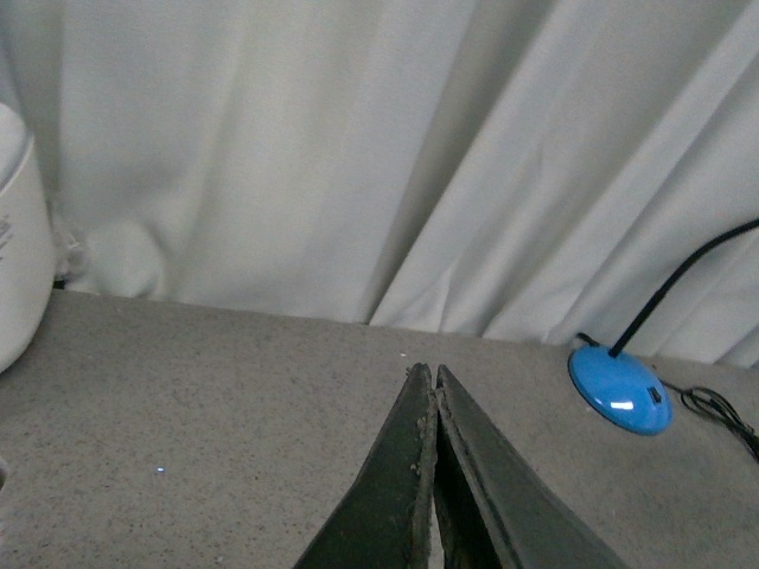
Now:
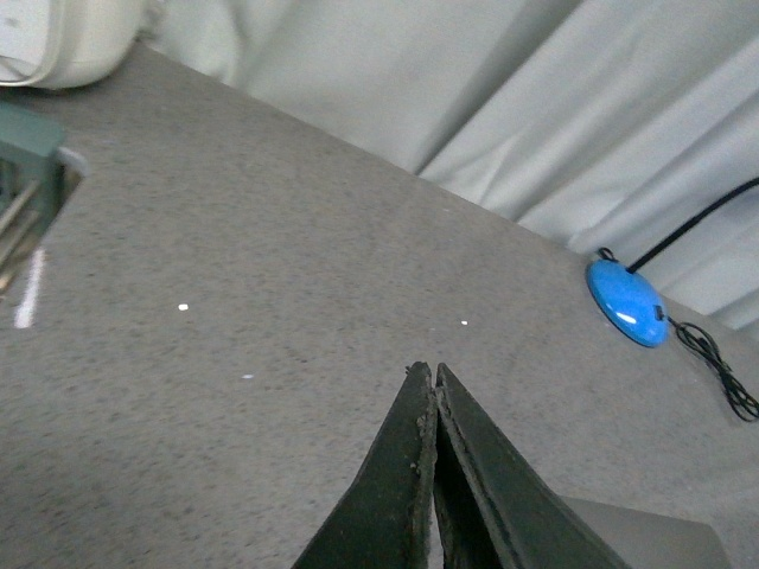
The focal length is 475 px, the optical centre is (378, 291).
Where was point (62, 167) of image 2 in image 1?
out of view
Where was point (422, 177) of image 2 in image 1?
[372, 324]
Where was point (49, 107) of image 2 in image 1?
out of view
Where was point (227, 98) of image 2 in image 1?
[156, 317]
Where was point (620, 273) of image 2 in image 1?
[604, 359]
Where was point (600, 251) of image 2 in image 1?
[579, 336]
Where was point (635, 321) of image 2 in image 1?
[632, 407]
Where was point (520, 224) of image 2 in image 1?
[486, 337]
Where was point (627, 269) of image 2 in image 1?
[611, 353]
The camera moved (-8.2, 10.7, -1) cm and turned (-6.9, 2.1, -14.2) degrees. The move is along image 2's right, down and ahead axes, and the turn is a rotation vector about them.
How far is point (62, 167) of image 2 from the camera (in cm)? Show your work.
Same point in image 1: out of view, so can't triangulate
Depth by eye ~ 34.6 cm
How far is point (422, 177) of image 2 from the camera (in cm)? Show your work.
Same point in image 1: (372, 324)
Lens distortion: small
Corrected for the turn = (372, 324) rotated by (6.9, -2.1, 14.2) degrees = (354, 263)
Parallax in y = 263 - 177 = 86 px
Pixels from centre = 263 - 291 = -28 px
Depth = (focal length * move down - pixels from centre * move ahead) / parallax = (475 * 10.7 - (-28) * (-1)) / 86 = (5082.5 - 28) / 86 = 5054.5 / 86 = 58.8 cm
